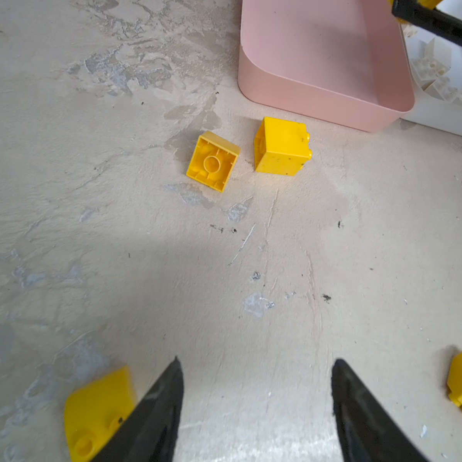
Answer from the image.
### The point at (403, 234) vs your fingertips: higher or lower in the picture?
Higher.

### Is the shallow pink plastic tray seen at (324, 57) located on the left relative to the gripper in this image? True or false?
False.

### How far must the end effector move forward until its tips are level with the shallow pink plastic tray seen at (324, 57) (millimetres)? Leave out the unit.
289

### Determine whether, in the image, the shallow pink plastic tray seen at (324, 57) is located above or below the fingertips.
Above.

